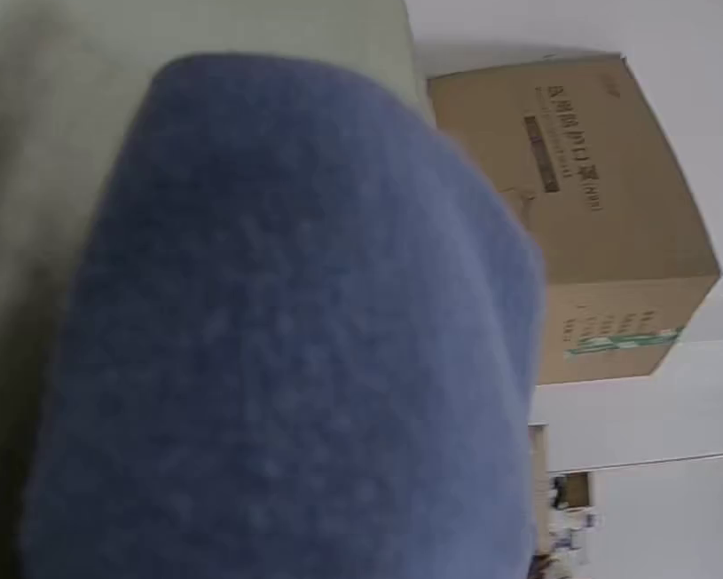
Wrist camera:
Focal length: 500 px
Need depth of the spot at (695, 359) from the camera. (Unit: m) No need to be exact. 2.30 metres
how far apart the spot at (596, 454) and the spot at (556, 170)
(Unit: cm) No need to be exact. 240 centimetres
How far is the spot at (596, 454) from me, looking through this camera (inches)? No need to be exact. 108 inches
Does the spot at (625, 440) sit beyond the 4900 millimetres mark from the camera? no
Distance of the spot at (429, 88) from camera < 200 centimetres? yes
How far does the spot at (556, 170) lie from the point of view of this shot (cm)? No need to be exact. 96 centimetres
